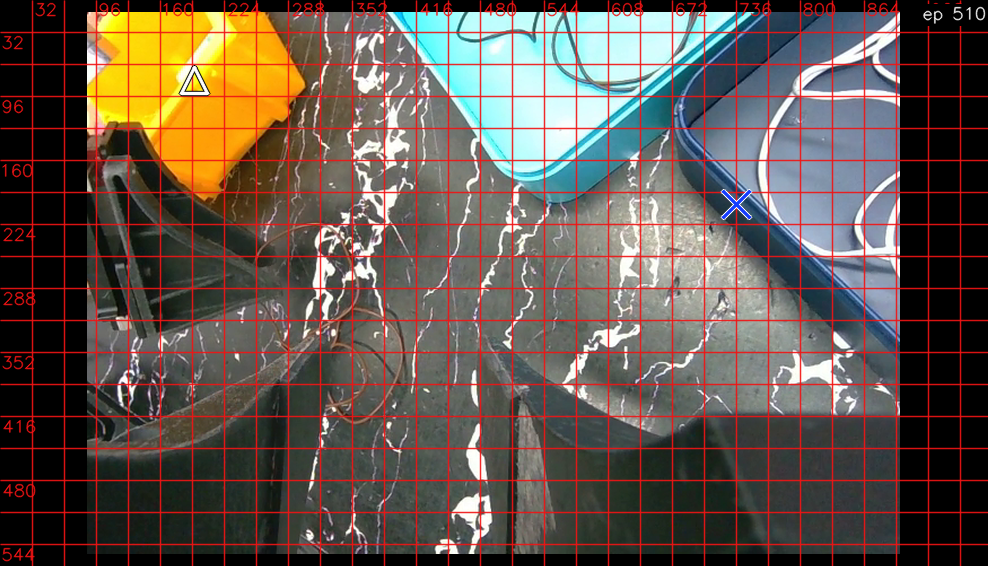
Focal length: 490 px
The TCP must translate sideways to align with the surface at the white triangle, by 13.0 centimetres left.
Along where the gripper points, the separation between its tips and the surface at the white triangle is 20.6 centimetres.
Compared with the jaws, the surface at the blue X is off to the right.
